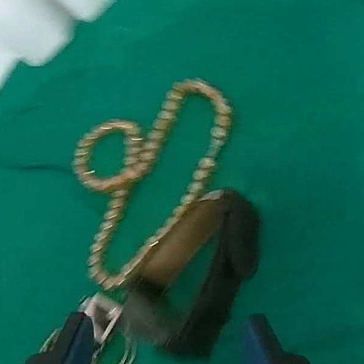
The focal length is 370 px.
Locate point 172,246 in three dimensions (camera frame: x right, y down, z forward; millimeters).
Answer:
(-4, 29, 167)

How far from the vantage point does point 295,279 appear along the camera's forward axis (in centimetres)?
14.9

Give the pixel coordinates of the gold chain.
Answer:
(166, 160)

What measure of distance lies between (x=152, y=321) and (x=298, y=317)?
6.2cm

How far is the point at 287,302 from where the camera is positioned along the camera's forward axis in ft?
0.480

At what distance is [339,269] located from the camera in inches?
5.49

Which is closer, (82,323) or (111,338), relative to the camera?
(82,323)

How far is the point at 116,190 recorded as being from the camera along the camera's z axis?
226 millimetres

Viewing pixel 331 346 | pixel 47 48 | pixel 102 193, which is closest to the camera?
pixel 331 346

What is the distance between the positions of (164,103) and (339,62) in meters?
0.110

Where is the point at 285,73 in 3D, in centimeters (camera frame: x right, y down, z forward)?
(5.5, -5.8, 18.6)

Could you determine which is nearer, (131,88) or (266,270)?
(266,270)

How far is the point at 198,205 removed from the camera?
166 millimetres

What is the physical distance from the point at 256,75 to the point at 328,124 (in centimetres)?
5.4

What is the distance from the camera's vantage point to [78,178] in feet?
0.834

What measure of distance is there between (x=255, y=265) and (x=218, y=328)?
33 millimetres

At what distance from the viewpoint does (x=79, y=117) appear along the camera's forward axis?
0.926 ft

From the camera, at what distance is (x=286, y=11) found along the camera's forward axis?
0.197 metres
